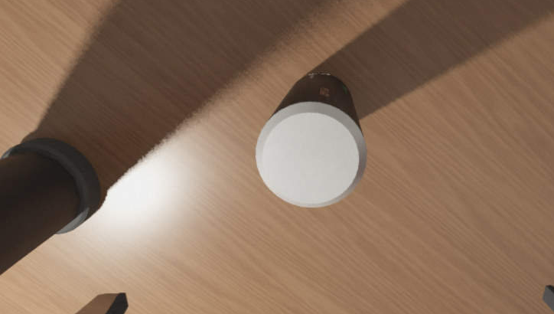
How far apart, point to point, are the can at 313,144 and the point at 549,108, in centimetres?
It's about 21.8cm.
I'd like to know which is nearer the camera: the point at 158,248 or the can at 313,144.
It's the can at 313,144.
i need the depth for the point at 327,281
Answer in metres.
Looks like 0.350m.
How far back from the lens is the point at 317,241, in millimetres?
It's roughly 338mm from the lens.
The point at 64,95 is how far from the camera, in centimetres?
It's 32.6cm away.
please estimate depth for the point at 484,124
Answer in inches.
That's 11.2in.
